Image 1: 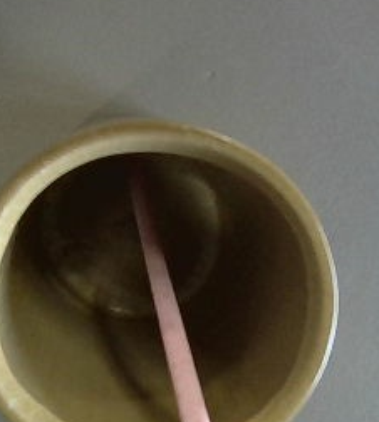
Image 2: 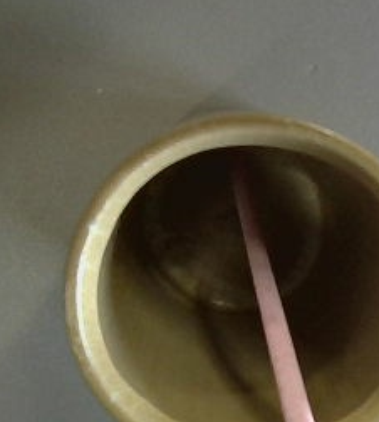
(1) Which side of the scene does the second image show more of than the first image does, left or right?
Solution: left
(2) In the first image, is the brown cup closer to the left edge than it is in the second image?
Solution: yes
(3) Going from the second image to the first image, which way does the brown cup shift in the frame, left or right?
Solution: left
